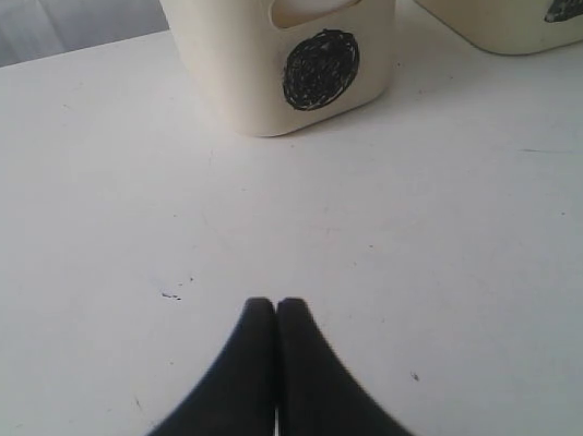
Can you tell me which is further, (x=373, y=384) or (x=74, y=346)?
(x=74, y=346)

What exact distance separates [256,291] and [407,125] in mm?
207

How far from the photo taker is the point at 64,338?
32.9cm

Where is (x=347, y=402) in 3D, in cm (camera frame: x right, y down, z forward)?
(0.8, 2.6, 7.9)

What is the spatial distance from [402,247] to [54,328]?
0.737ft

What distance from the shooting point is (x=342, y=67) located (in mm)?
436

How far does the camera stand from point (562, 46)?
19.76 inches

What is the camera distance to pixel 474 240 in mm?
344

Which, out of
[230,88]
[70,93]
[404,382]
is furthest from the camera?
[70,93]

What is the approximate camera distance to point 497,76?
0.486m

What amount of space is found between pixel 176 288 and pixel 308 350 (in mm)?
267

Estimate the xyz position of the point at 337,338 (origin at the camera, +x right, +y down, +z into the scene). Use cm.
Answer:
(2.5, 6.6, 30.1)

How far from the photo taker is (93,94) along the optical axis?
586mm

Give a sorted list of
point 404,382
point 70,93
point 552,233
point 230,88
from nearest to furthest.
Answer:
point 404,382 → point 552,233 → point 230,88 → point 70,93

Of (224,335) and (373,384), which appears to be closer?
(373,384)

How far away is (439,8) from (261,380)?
1.854 ft

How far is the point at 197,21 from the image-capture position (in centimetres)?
38.8

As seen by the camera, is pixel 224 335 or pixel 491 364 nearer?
pixel 491 364

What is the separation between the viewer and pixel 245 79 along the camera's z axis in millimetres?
414

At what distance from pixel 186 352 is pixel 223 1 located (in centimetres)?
23.2

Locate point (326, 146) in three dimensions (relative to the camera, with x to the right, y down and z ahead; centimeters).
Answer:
(3.0, -6.0, 44.7)

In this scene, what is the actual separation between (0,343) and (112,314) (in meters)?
0.070

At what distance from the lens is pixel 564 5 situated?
0.456 metres
